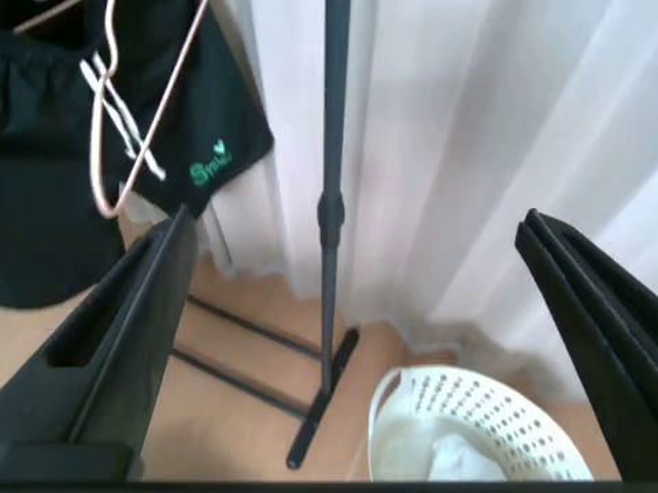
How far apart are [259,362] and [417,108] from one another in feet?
2.98

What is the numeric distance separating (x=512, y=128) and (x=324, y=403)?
89.6 centimetres

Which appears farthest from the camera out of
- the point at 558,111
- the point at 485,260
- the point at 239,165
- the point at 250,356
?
the point at 250,356

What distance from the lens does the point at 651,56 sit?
0.50m

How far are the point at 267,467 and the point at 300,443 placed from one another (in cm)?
10.6

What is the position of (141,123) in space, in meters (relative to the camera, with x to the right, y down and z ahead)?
(-0.261, -0.171, 0.610)

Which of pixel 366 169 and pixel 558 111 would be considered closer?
pixel 558 111

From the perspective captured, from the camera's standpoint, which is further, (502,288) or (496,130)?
(502,288)

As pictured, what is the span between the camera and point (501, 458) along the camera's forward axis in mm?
1117

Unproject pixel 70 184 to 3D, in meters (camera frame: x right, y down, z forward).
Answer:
(-0.380, -0.092, 0.639)

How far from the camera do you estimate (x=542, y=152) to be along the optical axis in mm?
648

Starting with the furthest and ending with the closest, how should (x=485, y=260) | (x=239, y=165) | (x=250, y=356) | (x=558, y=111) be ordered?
(x=250, y=356), (x=485, y=260), (x=239, y=165), (x=558, y=111)

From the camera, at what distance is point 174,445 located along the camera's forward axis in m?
1.17

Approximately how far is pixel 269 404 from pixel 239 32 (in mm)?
964

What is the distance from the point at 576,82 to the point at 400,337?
0.97 meters

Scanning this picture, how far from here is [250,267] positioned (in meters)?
1.45

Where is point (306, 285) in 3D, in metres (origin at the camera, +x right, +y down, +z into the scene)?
(-0.070, 0.124, 1.378)

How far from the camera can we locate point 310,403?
1253 millimetres

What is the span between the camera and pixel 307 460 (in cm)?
116.6

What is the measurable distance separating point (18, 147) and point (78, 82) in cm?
12.1

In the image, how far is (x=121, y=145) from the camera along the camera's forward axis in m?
0.62

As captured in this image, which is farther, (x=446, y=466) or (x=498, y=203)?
(x=446, y=466)

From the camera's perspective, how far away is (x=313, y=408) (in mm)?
1219
